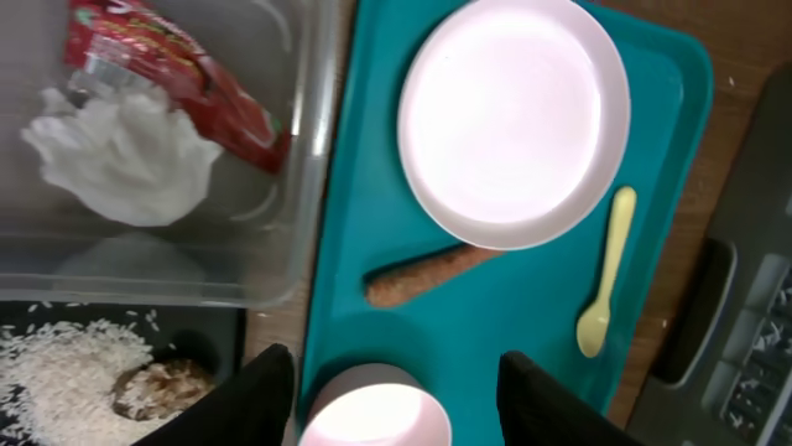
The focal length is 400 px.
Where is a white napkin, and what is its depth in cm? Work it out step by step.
Pixel: (125, 154)
Endpoints: (91, 208), (155, 84)
Apparent span = √((155 - 91)² + (208 - 84)²) = 140 px
Actual span ≈ 8.4 cm
Distance from the camera = focal length × actual span / apparent span = 400 × 8.4 / 140 = 24.0 cm
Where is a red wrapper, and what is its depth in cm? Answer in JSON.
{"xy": [175, 67], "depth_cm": 23.8}
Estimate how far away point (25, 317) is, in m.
0.270
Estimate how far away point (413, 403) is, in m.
0.343
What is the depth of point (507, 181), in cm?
32.5
